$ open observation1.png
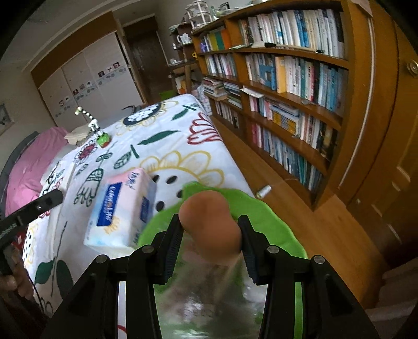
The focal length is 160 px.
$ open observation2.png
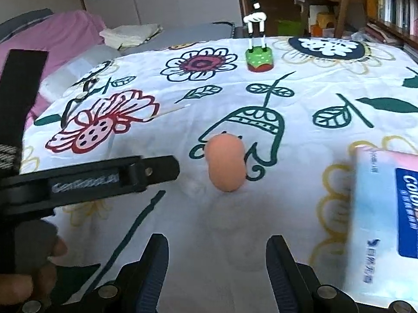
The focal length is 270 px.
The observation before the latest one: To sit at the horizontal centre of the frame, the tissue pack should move right.
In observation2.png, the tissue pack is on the right.
